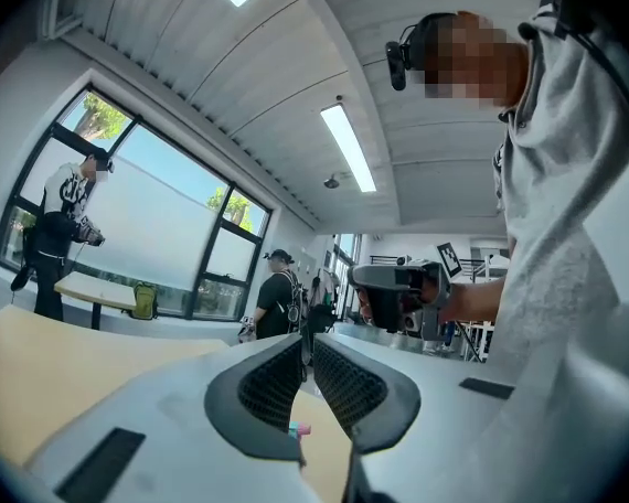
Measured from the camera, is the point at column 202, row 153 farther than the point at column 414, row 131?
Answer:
yes
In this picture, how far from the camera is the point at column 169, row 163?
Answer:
From where the picture was taken, the point at column 169, row 163 is about 165 centimeters away.
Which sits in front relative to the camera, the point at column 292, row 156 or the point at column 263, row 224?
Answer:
Between the point at column 263, row 224 and the point at column 292, row 156, the nearer to the camera turns out to be the point at column 292, row 156.
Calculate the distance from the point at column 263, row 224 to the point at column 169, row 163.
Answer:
The segment joining the point at column 263, row 224 and the point at column 169, row 163 has a length of 188 centimeters.
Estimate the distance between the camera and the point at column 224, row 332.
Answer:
Along the camera's viewing axis, the point at column 224, row 332 is 216 centimeters out.
